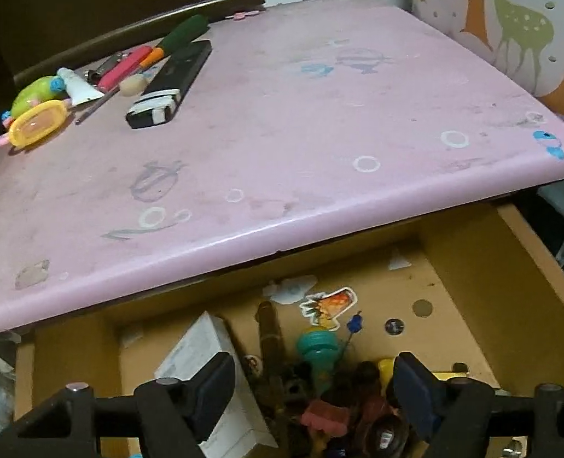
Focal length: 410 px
1. how far away is point <244, 112> from the camera in this shot
Answer in a sentence.
Looking through the camera, point <244, 112> is about 28.4cm away.
2. which is nearer, point <3, 325> or point <379, 408>
Answer in a sentence.
Between point <3, 325> and point <379, 408>, the one more in the foreground is point <3, 325>.
3. What distance is point <329, 121> from the camera at? Answer in a sentence.
Point <329, 121> has a depth from the camera of 26.0cm.
4. What is the true 3D distance from point <151, 246> to point <3, 325>? Tell me briefly.
Straight-line distance, point <151, 246> to point <3, 325>: 10.9cm.
5. Is point <151, 246> or is point <375, 412> the farther one from the camera? Answer in a sentence.
Comparing point <151, 246> with point <375, 412>, the object at greater depth is point <375, 412>.
